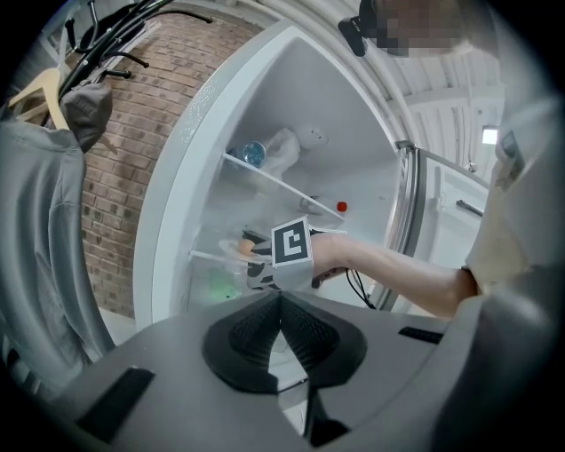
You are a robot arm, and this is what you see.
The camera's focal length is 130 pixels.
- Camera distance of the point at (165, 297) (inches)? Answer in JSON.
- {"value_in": 3.9}
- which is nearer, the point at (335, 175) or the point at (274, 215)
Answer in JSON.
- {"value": "point at (335, 175)"}
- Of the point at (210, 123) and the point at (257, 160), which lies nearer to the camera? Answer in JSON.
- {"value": "point at (210, 123)"}
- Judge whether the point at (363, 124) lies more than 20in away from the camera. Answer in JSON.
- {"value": false}
